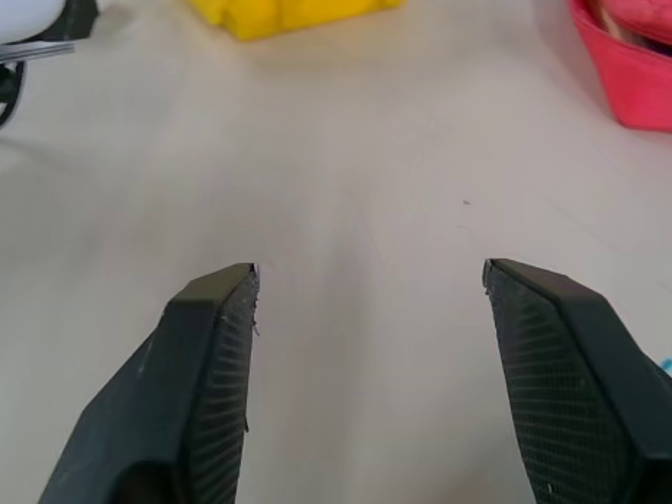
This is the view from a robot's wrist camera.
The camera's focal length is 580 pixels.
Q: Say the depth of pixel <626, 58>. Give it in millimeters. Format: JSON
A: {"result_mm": 360}
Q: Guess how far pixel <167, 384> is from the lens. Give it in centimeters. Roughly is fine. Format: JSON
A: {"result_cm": 6}
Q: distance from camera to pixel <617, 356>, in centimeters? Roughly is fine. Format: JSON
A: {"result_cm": 7}
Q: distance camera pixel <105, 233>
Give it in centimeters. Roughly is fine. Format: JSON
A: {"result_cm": 27}
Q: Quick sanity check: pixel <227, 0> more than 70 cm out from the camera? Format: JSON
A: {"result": false}
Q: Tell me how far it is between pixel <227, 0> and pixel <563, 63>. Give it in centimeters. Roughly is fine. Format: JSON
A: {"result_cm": 24}
